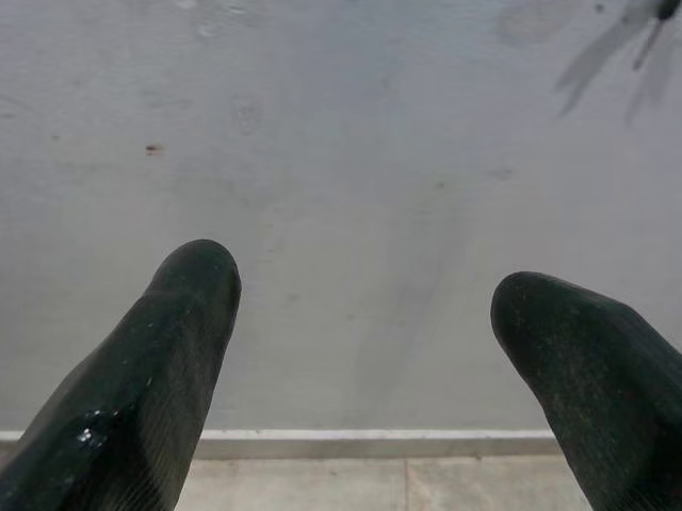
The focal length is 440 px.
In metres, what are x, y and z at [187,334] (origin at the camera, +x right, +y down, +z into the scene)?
(-0.025, 0.013, 0.070)

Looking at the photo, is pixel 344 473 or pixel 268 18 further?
pixel 344 473

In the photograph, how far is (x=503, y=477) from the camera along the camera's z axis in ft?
3.01

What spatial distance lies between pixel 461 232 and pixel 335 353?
0.899ft

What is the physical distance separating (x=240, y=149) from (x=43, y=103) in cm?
17.7

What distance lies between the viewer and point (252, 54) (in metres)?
0.39

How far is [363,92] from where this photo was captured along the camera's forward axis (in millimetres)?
428

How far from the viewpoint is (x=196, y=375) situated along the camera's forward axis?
0.246 ft

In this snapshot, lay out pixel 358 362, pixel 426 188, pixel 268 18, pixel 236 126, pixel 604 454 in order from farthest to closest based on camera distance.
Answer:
pixel 358 362, pixel 426 188, pixel 236 126, pixel 268 18, pixel 604 454

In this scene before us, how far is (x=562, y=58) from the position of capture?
0.43 metres

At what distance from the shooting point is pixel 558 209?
0.55m

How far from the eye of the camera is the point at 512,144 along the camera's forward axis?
48.2cm

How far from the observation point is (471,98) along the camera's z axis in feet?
1.46

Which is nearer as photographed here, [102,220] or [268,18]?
[268,18]

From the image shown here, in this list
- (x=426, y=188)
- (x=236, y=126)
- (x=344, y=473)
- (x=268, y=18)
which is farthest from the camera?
(x=344, y=473)

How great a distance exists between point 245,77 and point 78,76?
0.14 metres

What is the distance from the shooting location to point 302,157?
0.46 metres

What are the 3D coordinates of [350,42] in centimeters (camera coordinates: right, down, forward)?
(0.7, -19.6, 39.8)

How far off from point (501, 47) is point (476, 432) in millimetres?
755

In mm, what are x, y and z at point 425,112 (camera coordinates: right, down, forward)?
(87, -148, 448)

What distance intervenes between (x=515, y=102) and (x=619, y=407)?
0.45 metres

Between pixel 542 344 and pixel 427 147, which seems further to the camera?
pixel 427 147

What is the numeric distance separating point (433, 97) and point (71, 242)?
424 mm
